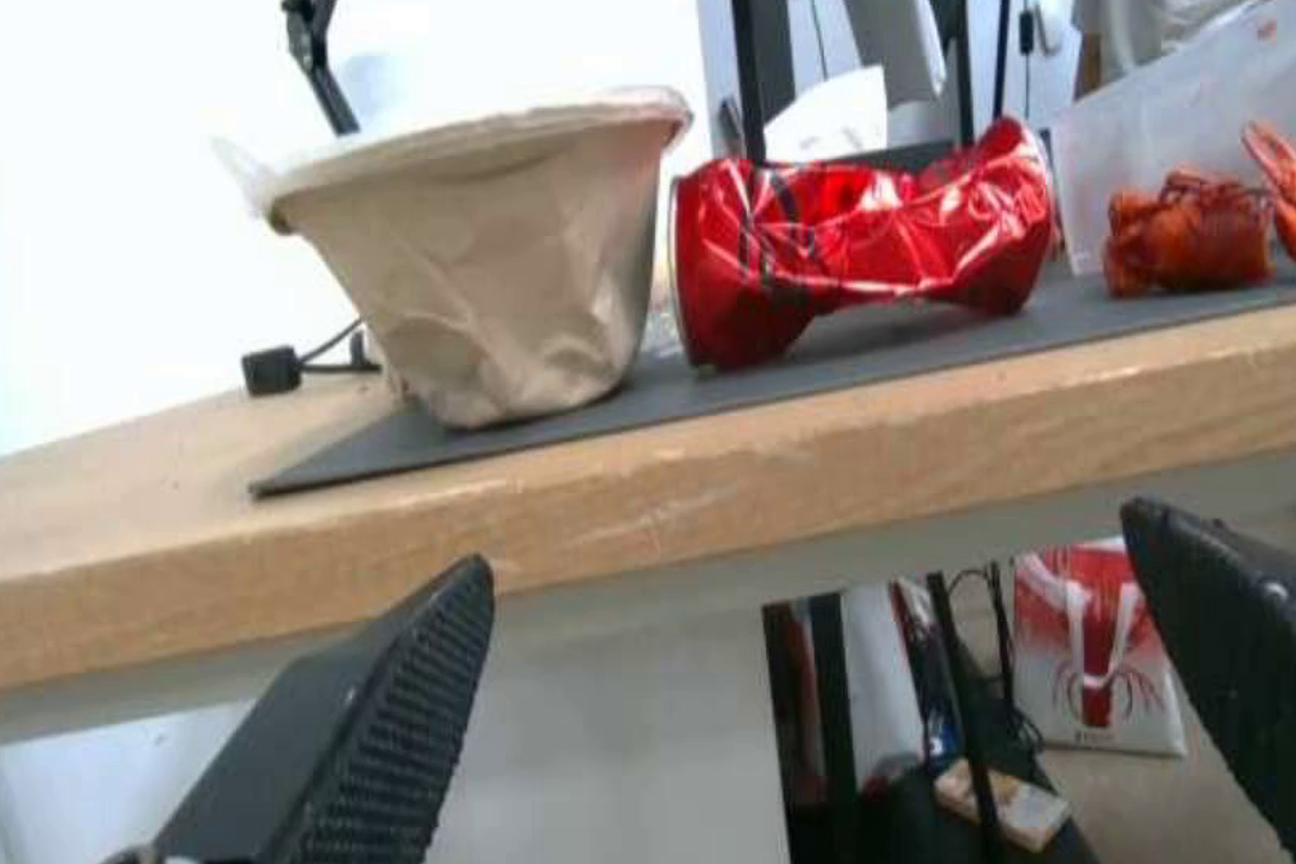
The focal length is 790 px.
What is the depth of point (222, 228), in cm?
82.1
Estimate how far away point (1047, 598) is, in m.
1.401
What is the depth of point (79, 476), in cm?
36.6
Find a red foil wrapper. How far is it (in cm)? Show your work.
Position in the image: (776, 244)
Edges: (675, 271), (1052, 217)
Size in the image = √((1052 − 675)² + (271 − 217)²) = 381 px
Real size ≈ 12.8 cm
Depth = focal length × real size ÷ size in the image = 790 × 12.8 ÷ 381 = 26.5 cm
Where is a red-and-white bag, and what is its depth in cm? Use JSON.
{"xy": [1092, 667], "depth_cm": 137.2}
